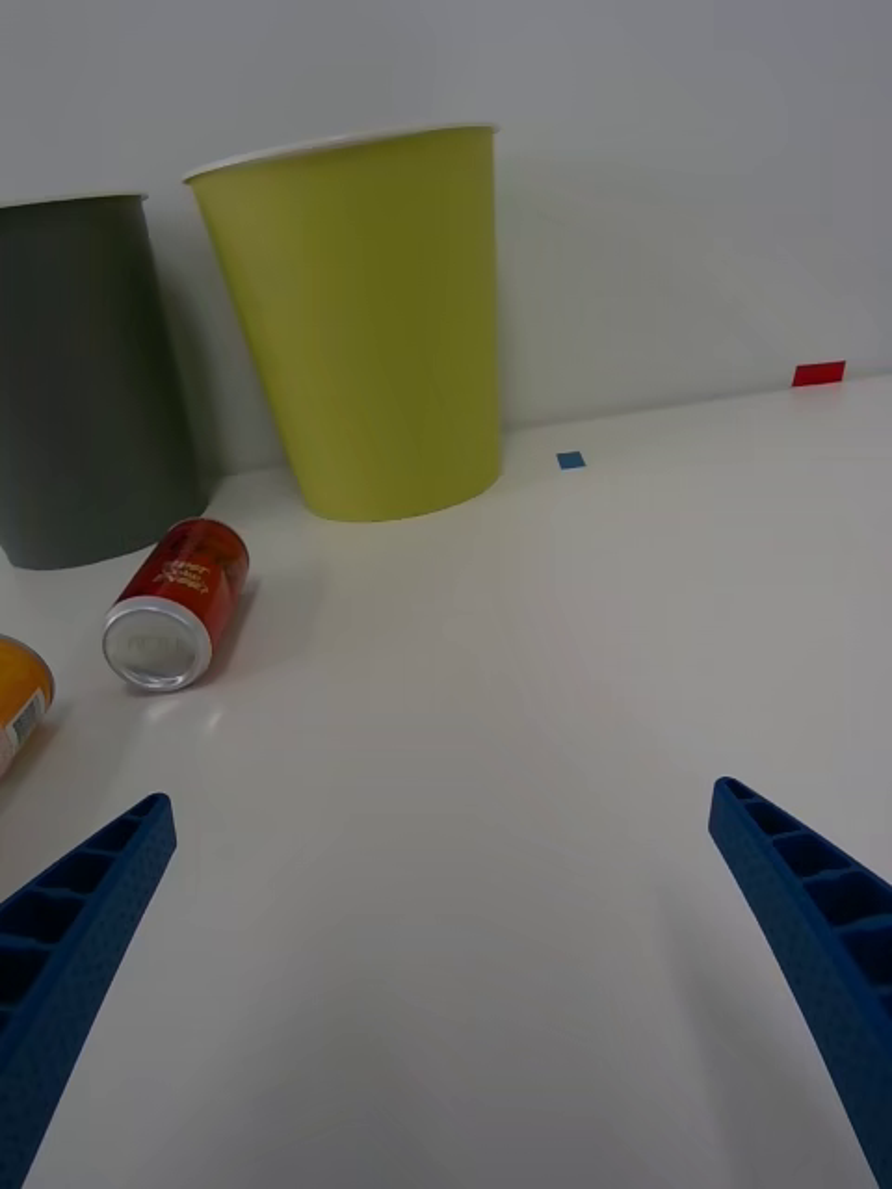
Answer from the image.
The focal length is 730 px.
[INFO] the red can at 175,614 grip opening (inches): 2.0
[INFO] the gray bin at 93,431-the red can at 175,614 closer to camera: red can
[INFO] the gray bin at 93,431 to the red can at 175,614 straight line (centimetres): 22.7
